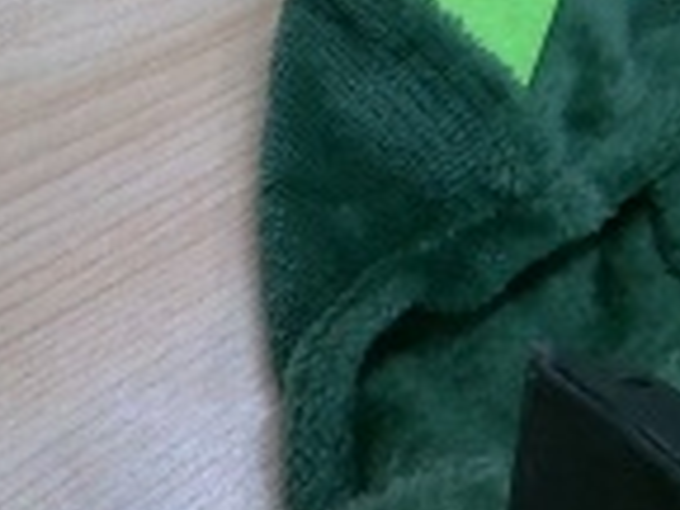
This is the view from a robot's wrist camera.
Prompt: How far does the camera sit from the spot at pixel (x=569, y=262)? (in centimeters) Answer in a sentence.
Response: Looking through the camera, the spot at pixel (x=569, y=262) is about 17 cm away.

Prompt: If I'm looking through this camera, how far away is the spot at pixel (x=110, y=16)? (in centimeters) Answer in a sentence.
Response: The camera is separated from the spot at pixel (x=110, y=16) by 19 cm.

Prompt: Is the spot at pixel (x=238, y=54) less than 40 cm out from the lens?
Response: Yes.

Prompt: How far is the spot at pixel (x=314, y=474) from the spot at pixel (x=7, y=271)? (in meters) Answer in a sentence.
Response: The direct distance between the spot at pixel (x=314, y=474) and the spot at pixel (x=7, y=271) works out to 0.06 m.

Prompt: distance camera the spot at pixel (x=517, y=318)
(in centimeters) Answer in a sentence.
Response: Seen from the camera, the spot at pixel (x=517, y=318) lies at a depth of 17 cm.

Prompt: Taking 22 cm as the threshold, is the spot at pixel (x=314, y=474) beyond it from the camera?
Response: No.

